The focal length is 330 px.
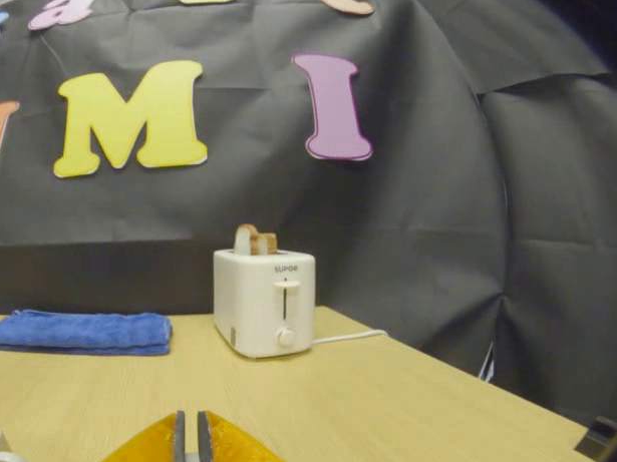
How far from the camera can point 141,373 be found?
1.158 feet

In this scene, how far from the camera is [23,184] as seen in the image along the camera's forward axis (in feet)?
1.828

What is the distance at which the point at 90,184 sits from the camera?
0.607 m

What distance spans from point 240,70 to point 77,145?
42.7cm

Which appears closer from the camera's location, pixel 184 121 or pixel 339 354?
pixel 339 354

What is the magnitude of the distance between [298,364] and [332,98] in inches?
25.03

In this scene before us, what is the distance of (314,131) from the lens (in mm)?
718

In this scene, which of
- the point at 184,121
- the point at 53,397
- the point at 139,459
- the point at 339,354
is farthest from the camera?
the point at 184,121

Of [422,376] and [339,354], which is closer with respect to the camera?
[422,376]

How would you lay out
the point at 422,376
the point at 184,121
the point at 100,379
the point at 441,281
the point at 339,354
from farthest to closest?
the point at 441,281, the point at 184,121, the point at 339,354, the point at 422,376, the point at 100,379

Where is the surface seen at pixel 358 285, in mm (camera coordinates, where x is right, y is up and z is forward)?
(117, -130, 740)

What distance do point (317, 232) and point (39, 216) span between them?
2.059 ft

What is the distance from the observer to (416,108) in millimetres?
771

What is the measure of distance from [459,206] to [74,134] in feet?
3.062

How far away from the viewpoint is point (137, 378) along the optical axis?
0.338m

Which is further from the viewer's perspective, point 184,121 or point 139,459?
point 184,121

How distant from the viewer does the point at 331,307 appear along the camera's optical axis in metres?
0.744

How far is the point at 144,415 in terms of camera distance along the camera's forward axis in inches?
9.98

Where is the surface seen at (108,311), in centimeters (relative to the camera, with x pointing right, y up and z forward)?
(-43.3, -19.3, 61.0)

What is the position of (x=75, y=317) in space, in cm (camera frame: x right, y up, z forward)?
(-44.0, -17.9, 49.9)

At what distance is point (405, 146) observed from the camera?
2.499 feet

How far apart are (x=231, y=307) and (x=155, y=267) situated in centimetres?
25.5

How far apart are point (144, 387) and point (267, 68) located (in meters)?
0.776
